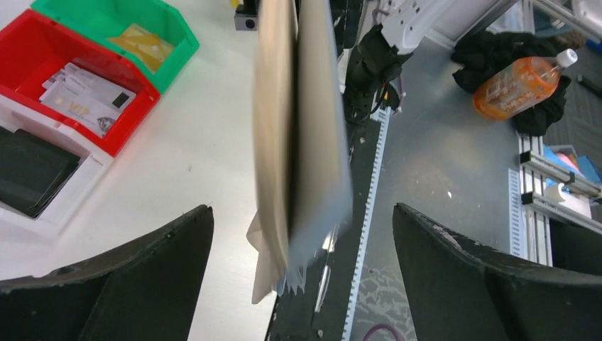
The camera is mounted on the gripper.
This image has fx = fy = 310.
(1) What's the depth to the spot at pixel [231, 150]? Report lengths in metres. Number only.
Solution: 0.511
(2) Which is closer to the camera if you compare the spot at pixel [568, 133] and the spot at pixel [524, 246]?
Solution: spot at pixel [524, 246]
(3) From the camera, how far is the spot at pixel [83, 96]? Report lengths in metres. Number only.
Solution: 0.439
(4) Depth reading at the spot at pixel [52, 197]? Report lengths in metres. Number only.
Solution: 0.388
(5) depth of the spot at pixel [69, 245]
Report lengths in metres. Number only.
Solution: 0.395
